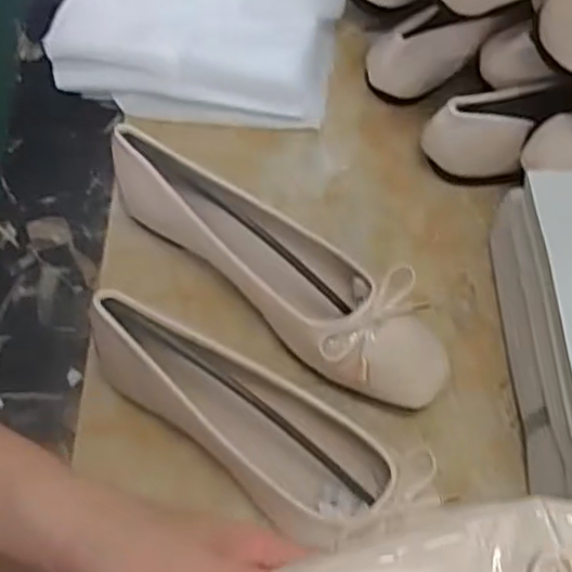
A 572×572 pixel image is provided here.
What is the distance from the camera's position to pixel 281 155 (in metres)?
0.55

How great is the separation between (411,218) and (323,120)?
106 millimetres

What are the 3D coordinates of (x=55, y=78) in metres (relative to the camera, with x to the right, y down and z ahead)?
(-0.176, -0.160, 0.568)

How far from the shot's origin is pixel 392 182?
54.0 centimetres

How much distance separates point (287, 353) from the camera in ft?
1.54

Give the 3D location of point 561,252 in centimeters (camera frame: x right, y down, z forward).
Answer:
(17.2, -2.1, 46.1)

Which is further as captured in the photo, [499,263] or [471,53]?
[471,53]

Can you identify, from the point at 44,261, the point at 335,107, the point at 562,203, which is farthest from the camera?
the point at 335,107

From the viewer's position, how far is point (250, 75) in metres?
0.54

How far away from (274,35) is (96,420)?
31.4 cm

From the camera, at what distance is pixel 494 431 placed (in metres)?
0.47

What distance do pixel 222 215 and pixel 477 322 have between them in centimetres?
18.2

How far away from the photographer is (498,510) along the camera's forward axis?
0.925 ft

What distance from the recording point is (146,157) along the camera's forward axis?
0.47m

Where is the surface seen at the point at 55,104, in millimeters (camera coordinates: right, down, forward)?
(-182, -145, 587)

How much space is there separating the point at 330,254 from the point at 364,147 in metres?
0.12

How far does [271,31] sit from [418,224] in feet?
0.62

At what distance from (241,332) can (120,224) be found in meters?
0.12

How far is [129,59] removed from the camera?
0.55 meters

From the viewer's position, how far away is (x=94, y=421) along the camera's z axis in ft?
1.52

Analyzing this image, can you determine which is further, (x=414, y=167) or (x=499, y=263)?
(x=414, y=167)

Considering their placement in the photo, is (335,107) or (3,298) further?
(335,107)

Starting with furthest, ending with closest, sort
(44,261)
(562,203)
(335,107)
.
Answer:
1. (335,107)
2. (44,261)
3. (562,203)
